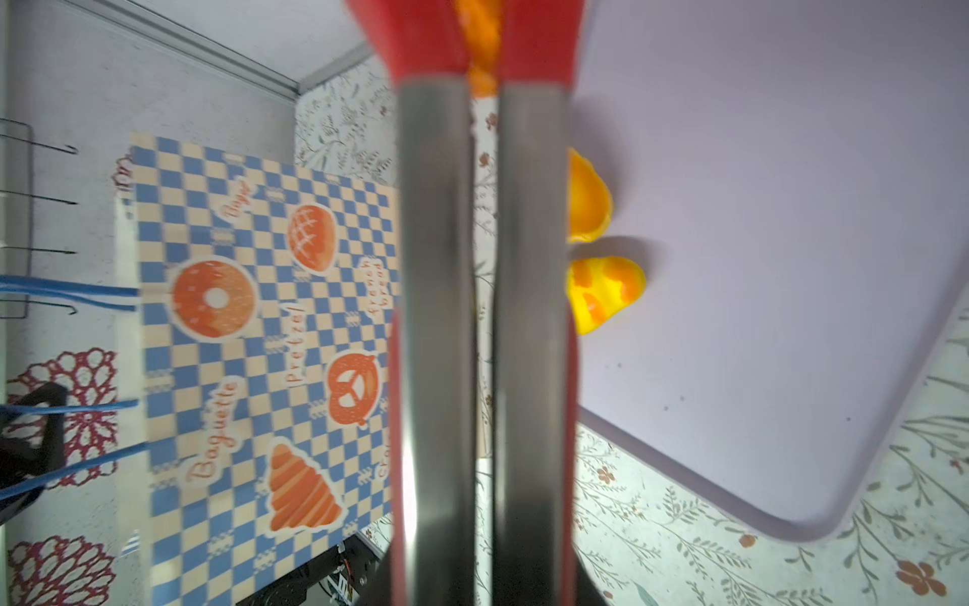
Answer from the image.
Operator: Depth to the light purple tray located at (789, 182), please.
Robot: I'd say 22.8 centimeters.
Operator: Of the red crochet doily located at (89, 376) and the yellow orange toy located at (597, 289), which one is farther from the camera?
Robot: The red crochet doily sits farther back.
